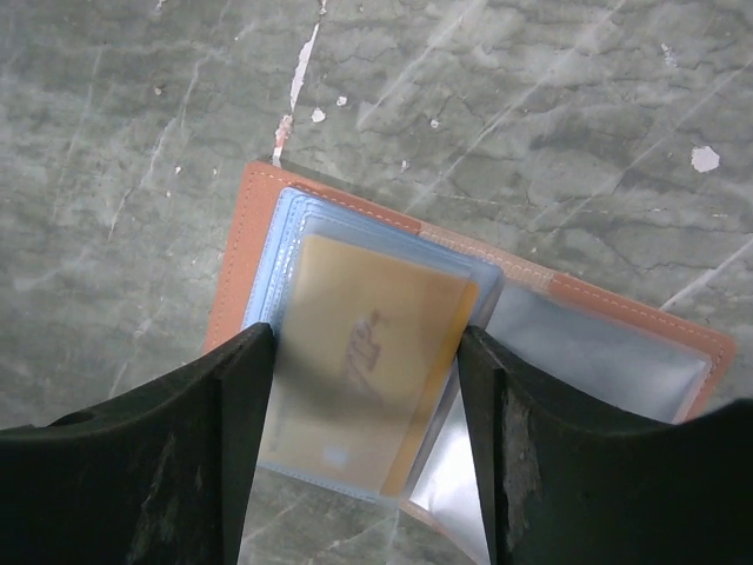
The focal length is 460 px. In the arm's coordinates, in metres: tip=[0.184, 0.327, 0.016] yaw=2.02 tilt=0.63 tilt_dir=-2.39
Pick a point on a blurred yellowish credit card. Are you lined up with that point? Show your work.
Blurred yellowish credit card: at (378, 294)
Spot straight below the gripper: (375, 331)
Gap right in the image ≈ 0.001 m
Gap up in the image ≈ 0.014 m
Image right, in the arm's axes = (cos(yaw), sin(yaw)) = (cos(2.02), sin(2.02)) = (-0.434, 0.901)
Image up, in the arm's axes = (-sin(yaw), cos(yaw)) = (-0.901, -0.434)
Move = gap right * image right + gap up * image up = 0.001 * (-0.434, 0.901) + 0.014 * (-0.901, -0.434) = (-0.013, -0.005) m
New position = tip + move = (0.184, 0.327) + (-0.013, -0.005) = (0.171, 0.322) m
Length of the move = sqrt((-0.013)^2 + (-0.005)^2) = 0.014 m
Lined up (within 0.02 m)? 0.014 < 0.02, so yes
